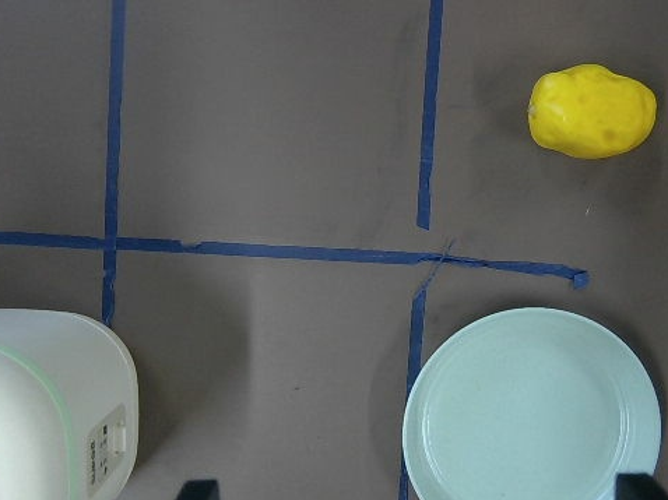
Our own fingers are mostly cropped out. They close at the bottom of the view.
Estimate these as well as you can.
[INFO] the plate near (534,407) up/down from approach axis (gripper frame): down by 94 mm
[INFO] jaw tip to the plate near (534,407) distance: 380 mm
